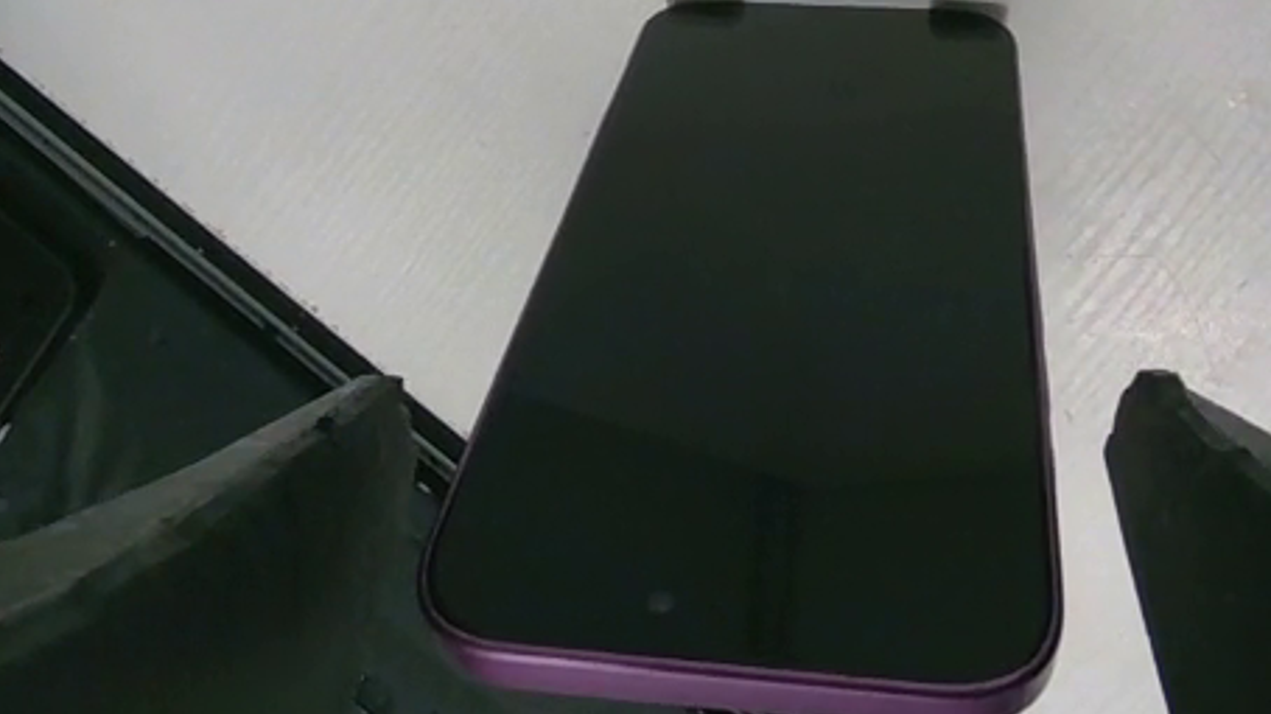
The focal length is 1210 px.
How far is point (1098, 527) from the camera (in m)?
0.298
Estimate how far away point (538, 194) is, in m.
0.301
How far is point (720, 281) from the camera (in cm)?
17.0
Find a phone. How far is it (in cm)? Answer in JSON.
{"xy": [743, 530], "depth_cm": 13.6}
